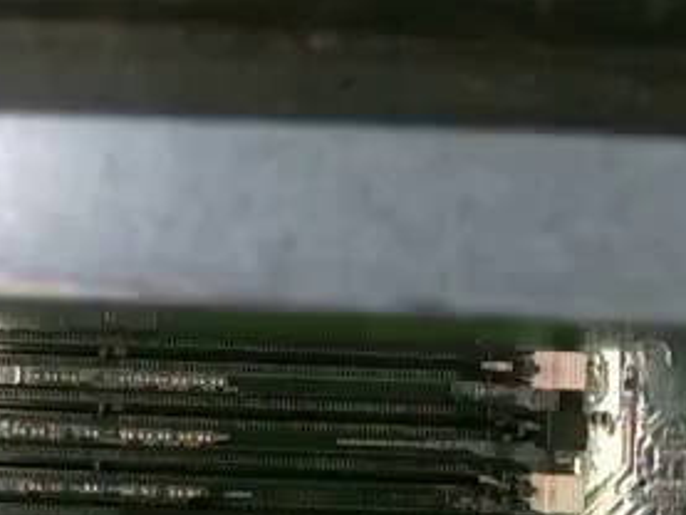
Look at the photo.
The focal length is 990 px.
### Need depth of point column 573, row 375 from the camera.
17.0cm

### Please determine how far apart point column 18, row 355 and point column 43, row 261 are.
15.1cm

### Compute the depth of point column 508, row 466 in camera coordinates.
17.8cm

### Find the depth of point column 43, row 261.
3.4cm

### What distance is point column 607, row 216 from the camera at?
3.6cm

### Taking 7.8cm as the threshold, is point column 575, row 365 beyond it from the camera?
Yes

